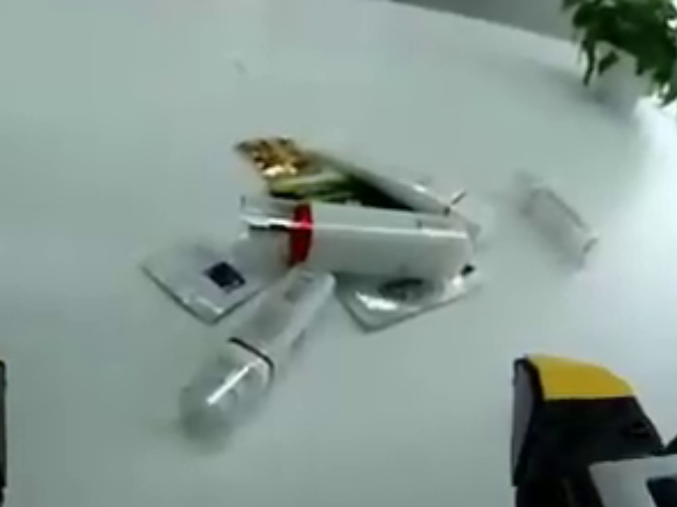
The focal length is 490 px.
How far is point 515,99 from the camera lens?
0.78 metres

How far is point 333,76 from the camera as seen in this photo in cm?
64.8

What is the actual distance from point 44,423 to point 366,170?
33.7 cm

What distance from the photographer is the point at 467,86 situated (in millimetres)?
768

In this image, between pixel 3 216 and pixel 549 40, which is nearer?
pixel 3 216

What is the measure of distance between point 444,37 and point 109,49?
763mm

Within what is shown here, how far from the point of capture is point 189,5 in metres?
0.78

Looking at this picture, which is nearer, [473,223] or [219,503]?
[219,503]

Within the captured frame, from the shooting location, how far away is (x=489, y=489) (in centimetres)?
24.6

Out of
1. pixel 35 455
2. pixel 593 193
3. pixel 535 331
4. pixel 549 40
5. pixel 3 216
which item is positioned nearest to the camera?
pixel 35 455

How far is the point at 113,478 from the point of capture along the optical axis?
0.20 metres

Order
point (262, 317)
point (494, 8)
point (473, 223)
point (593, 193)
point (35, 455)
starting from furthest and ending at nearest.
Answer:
point (494, 8) → point (593, 193) → point (473, 223) → point (262, 317) → point (35, 455)

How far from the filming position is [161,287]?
295 millimetres

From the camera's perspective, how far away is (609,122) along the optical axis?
85.9 centimetres

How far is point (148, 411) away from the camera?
0.23 metres

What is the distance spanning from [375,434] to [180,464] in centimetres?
10.4

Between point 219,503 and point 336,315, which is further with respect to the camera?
point 336,315

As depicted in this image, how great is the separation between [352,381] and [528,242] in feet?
0.82

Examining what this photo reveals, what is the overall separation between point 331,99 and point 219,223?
0.950ft

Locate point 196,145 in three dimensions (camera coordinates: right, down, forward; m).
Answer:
(-0.131, -0.098, 0.428)

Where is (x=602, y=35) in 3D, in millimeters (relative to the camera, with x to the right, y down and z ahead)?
(619, -442, 903)

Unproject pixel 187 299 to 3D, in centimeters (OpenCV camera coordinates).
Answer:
(-9.2, 3.1, 29.2)

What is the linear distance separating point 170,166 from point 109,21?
0.42 m
